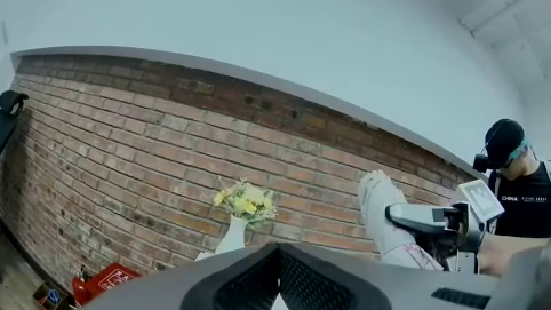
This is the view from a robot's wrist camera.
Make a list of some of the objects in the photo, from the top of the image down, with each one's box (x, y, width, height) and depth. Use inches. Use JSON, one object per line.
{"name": "yellow flower bouquet", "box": [214, 180, 63, 43], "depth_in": 20.1}
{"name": "white vase", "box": [215, 215, 33, 39], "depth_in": 19.7}

